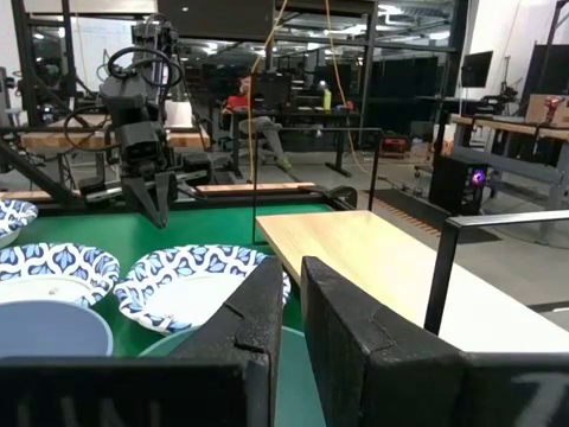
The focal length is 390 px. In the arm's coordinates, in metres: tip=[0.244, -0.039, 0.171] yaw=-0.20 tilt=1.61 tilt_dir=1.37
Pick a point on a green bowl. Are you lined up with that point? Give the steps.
Green bowl: pixel (300, 408)
Where the gripper would land if lowered vertically: below the image
Gap right in the image ≈ 0.024 m
Gap up in the image ≈ 0.114 m
Image right, in the arm's axes = (cos(yaw), sin(yaw)) = (cos(-0.20), sin(-0.20)) = (0.980, -0.199)
Image up, in the arm's axes = (-sin(yaw), cos(yaw)) = (0.199, 0.980)
Move = gap right * image right + gap up * image up = 0.024 * (0.980, -0.199) + 0.114 * (0.199, 0.980) = (0.046, 0.107) m
New position = tip + move = (0.244, -0.039) + (0.046, 0.107) = (0.290, 0.068) m
Length of the move = sqrt(0.046^2 + 0.107^2) = 0.116 m
Lined up (within 0.02 m)? 0.116 >= 0.02, so no
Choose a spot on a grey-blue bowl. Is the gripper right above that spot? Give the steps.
Grey-blue bowl: pixel (31, 327)
Where the gripper would land if lowered vertically: below the image
Gap right in the image ≈ -0.184 m
Gap up in the image ≈ 0.154 m
Image right, in the arm's axes = (cos(yaw), sin(yaw)) = (cos(-0.20), sin(-0.20)) = (0.980, -0.199)
Image up, in the arm's axes = (-sin(yaw), cos(yaw)) = (0.199, 0.980)
Move = gap right * image right + gap up * image up = -0.184 * (0.980, -0.199) + 0.154 * (0.199, 0.980) = (-0.150, 0.188) m
New position = tip + move = (0.244, -0.039) + (-0.150, 0.188) = (0.094, 0.149) m
Length of the move = sqrt((-0.150)^2 + 0.188^2) = 0.241 m
Lined up (within 0.02 m)? 0.241 >= 0.02, so no
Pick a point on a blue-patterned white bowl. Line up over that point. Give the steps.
Blue-patterned white bowl: pixel (57, 272)
Where the gripper would land if lowered vertically: below the image
Gap right in the image ≈ -0.251 m
Gap up in the image ≈ 0.319 m
Image right, in the arm's axes = (cos(yaw), sin(yaw)) = (cos(-0.20), sin(-0.20)) = (0.980, -0.199)
Image up, in the arm's axes = (-sin(yaw), cos(yaw)) = (0.199, 0.980)
Move = gap right * image right + gap up * image up = -0.251 * (0.980, -0.199) + 0.319 * (0.199, 0.980) = (-0.182, 0.363) m
New position = tip + move = (0.244, -0.039) + (-0.182, 0.363) = (0.062, 0.324) m
Length of the move = sqrt((-0.182)^2 + 0.363^2) = 0.406 m
Lined up before the move (within 0.02 m)? 0.406 >= 0.02, so no
